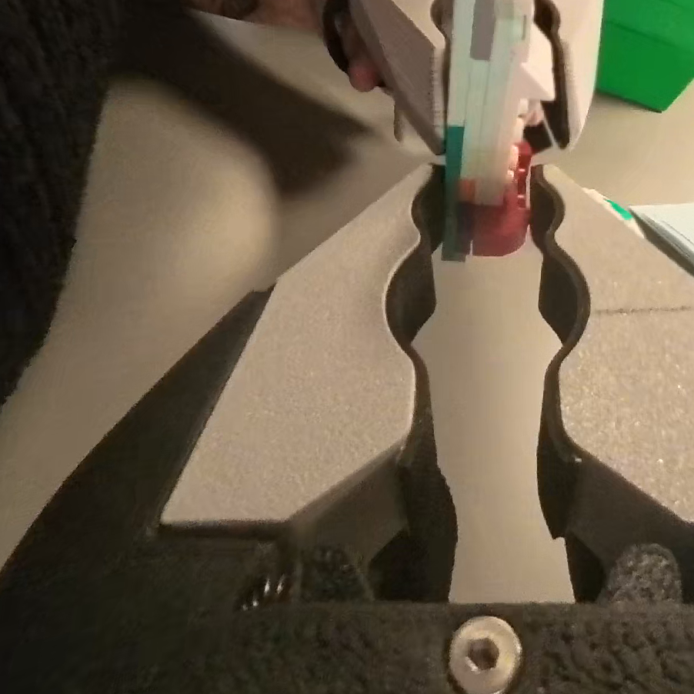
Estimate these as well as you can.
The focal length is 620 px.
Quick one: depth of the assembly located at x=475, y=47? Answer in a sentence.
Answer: It's roughly 0.089 m from the lens.
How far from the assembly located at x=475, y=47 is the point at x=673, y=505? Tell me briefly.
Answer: Close to 0.071 m.
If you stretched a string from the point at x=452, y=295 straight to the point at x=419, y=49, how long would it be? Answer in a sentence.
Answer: It's about 0.130 m.
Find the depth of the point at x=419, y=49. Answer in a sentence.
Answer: I'd estimate 0.143 m.
